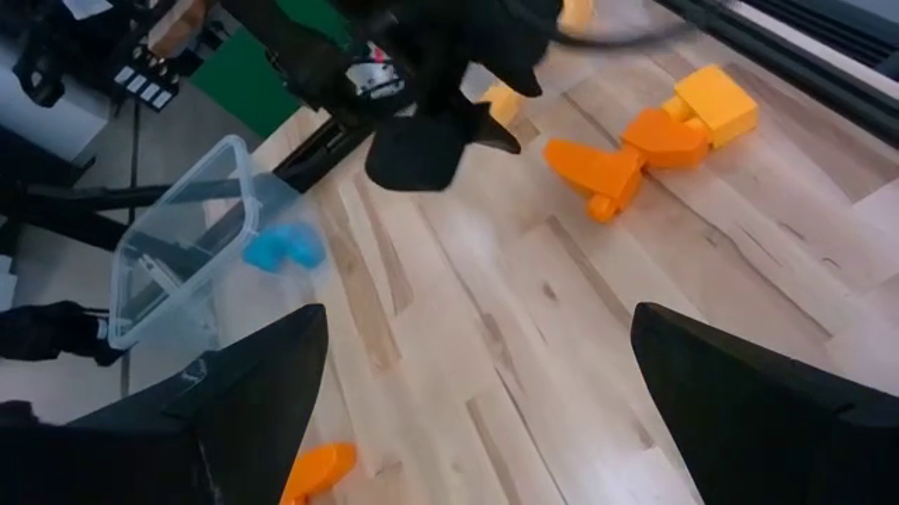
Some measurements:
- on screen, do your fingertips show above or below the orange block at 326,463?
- above
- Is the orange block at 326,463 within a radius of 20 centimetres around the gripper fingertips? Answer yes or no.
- no
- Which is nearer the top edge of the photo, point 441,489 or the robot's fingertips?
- the robot's fingertips
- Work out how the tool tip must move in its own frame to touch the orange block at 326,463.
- left: 13.4 centimetres, down: 31.1 centimetres, forward: 26.0 centimetres
